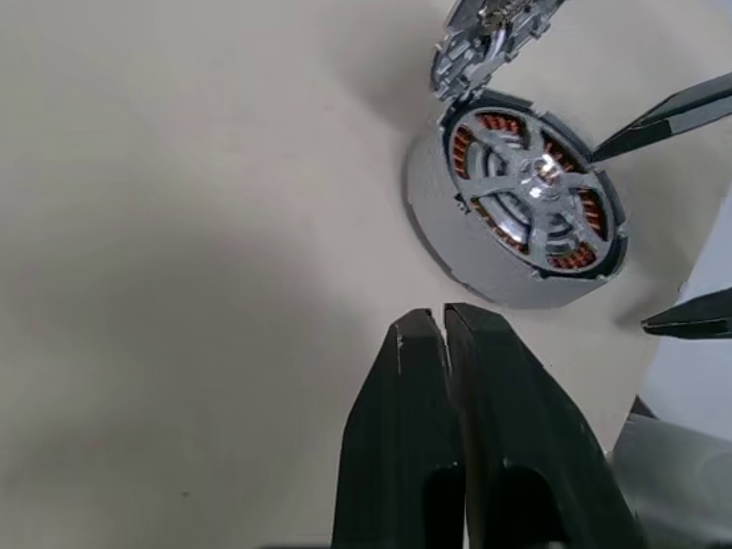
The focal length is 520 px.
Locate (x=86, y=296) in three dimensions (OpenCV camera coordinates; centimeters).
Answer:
(-6.3, 0.5, 12.0)

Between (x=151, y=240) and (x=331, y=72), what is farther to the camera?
(x=331, y=72)

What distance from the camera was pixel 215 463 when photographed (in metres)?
0.119

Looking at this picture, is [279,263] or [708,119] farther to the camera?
[708,119]

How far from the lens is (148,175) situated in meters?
0.139

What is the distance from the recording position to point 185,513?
113 mm

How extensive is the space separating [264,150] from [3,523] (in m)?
0.111

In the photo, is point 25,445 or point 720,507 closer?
point 25,445

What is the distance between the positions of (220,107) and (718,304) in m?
0.194

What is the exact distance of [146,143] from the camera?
14.3 cm

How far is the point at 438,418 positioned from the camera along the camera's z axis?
0.217ft

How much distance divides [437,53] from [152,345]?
0.406ft

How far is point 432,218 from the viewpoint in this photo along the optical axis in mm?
178

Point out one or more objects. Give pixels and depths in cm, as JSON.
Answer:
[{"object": "spoked rotor", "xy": [538, 181], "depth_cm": 19.7}]

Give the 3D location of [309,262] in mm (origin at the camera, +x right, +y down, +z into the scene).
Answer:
(-17, -3, 153)

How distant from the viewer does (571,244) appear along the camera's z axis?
19.0 cm

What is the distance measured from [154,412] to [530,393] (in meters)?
0.085

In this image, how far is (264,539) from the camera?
0.118 metres
